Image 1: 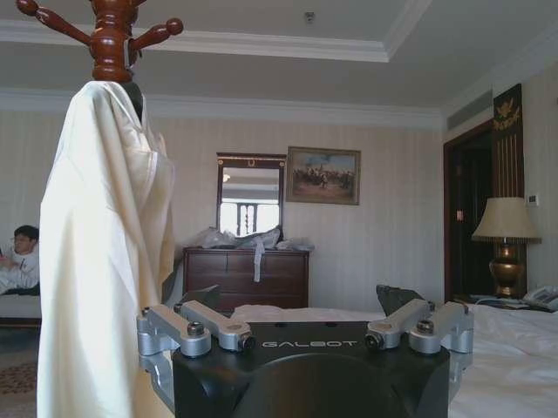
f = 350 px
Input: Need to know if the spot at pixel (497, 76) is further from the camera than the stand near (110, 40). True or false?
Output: true
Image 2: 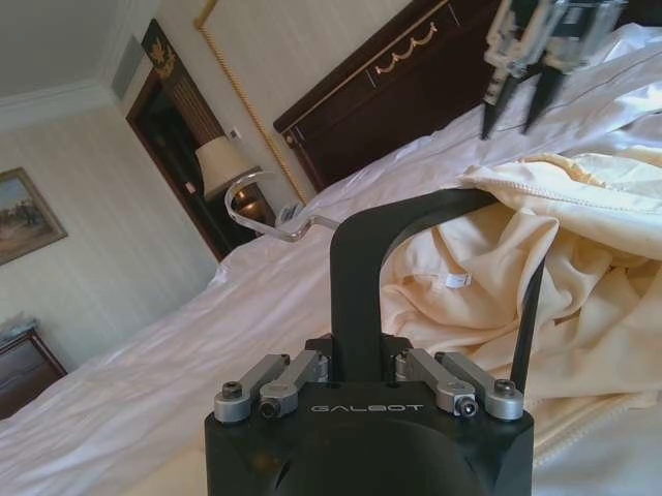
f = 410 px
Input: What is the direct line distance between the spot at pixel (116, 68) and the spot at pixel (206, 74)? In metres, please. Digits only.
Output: 1.18
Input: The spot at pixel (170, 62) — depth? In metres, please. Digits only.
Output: 2.92
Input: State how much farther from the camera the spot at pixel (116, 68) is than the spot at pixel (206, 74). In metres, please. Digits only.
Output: 0.62
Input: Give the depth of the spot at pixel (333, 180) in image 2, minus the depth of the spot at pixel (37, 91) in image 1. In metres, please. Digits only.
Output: -1.20
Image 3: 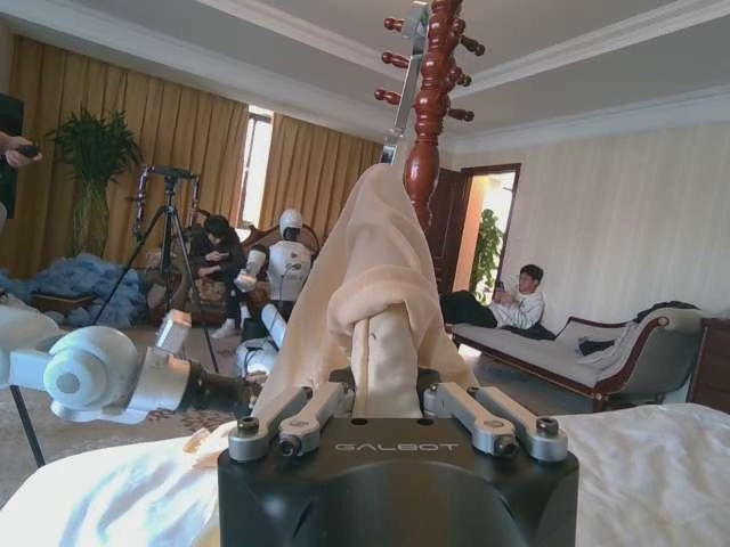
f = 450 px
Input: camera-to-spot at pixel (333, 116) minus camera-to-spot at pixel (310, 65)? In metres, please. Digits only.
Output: 0.90
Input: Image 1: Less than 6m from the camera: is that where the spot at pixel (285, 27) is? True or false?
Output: true
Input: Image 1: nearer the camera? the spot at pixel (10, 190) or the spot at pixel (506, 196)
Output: spot at pixel (506, 196)
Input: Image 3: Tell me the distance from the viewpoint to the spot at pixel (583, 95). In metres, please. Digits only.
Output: 3.68
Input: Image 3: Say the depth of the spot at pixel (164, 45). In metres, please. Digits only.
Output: 3.87
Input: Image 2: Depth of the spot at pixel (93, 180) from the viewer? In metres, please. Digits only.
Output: 3.45
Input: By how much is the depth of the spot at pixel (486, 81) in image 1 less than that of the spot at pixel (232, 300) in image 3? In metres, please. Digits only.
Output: 0.64
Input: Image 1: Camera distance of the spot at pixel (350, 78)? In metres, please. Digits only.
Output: 3.24
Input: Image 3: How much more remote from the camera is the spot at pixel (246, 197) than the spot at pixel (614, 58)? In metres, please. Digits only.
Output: 2.04
